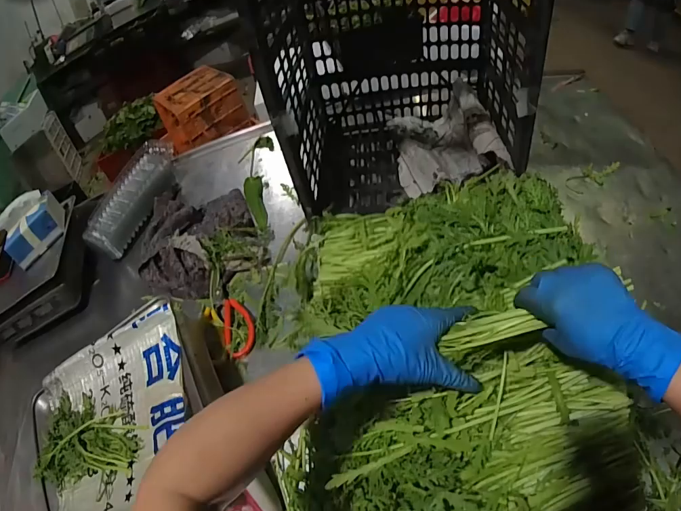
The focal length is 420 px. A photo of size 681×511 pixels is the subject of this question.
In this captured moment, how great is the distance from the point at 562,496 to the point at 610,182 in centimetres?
61.8

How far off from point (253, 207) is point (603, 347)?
680 mm

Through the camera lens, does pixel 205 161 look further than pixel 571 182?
Yes

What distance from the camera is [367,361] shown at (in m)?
0.314

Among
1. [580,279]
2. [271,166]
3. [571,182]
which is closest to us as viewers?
[580,279]

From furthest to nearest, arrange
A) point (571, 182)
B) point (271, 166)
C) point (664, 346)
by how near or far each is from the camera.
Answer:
1. point (271, 166)
2. point (571, 182)
3. point (664, 346)

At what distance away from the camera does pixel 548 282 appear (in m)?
0.310

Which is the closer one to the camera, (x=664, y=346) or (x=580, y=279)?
(x=664, y=346)

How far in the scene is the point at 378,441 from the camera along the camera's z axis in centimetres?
37.8

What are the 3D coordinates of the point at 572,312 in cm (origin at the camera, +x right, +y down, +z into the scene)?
(18.0, 4.2, 28.7)

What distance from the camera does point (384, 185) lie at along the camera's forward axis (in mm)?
746

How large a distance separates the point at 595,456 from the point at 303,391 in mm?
288

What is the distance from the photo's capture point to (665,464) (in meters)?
0.364

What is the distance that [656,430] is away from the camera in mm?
391

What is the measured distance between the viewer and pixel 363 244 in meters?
0.571

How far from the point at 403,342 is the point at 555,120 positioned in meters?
0.744

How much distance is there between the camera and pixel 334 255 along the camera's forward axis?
1.857ft

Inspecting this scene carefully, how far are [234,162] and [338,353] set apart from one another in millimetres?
719

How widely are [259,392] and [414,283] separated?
0.899ft

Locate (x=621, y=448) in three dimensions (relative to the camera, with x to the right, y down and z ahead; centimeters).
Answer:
(27.4, 19.0, 31.0)

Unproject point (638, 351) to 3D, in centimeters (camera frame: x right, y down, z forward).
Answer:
(21.9, 6.7, 24.4)

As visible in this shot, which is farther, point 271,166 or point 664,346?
point 271,166

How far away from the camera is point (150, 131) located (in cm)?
214.9
